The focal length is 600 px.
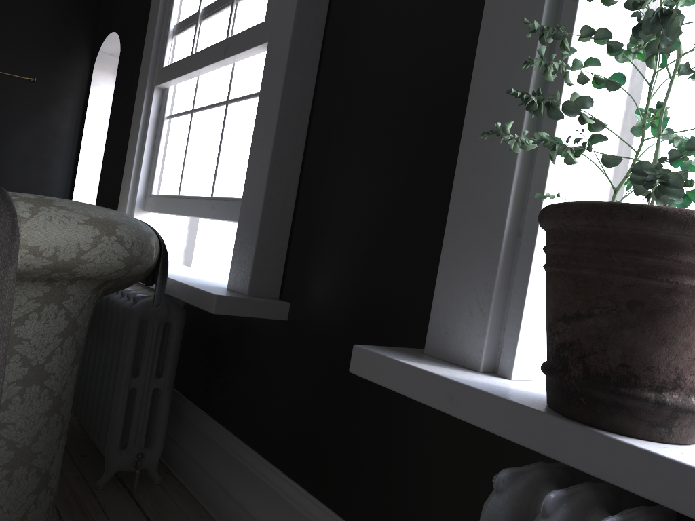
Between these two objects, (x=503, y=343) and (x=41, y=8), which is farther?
(x=41, y=8)

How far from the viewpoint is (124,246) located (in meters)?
1.63

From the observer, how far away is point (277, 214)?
222cm

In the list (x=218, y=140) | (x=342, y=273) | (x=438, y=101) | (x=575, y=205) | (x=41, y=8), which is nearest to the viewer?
(x=575, y=205)

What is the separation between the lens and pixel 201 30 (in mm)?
3057

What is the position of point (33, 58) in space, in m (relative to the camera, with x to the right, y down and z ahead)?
(-2.66, -1.81, 5.09)

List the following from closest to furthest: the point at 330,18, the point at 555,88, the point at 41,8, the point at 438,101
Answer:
1. the point at 555,88
2. the point at 438,101
3. the point at 330,18
4. the point at 41,8

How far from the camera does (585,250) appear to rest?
923mm

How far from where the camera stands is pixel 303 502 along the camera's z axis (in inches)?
77.5

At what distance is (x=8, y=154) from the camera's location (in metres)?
5.07

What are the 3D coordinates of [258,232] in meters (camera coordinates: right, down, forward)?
(-0.32, -0.15, 2.19)

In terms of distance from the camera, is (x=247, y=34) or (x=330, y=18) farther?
(x=247, y=34)

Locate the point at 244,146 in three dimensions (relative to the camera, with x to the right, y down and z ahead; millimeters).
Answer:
(-447, -546, 2613)

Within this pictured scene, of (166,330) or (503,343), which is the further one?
(166,330)

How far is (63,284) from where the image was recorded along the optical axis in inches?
65.6

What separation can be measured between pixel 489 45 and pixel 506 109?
0.59ft

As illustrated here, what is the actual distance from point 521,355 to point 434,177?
62cm

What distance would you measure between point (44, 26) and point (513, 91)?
537 cm

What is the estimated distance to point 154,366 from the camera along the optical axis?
255 centimetres

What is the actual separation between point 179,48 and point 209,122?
631 mm

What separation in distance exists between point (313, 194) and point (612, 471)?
1505mm

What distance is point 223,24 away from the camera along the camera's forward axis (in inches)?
112

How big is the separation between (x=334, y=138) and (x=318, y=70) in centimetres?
32
